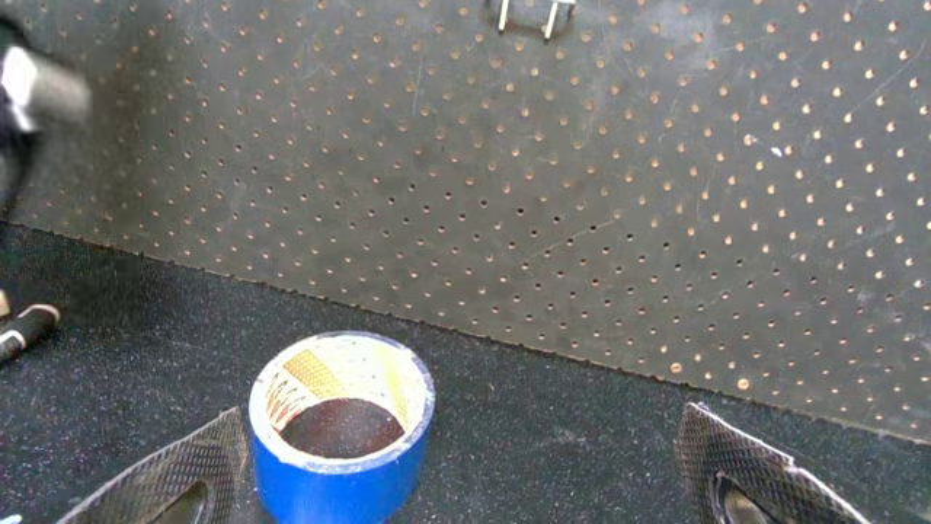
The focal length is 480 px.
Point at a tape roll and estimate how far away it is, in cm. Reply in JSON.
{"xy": [344, 364], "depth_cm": 27.0}
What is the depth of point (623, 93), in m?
0.296
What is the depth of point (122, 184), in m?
0.360
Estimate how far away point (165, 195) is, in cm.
35.9
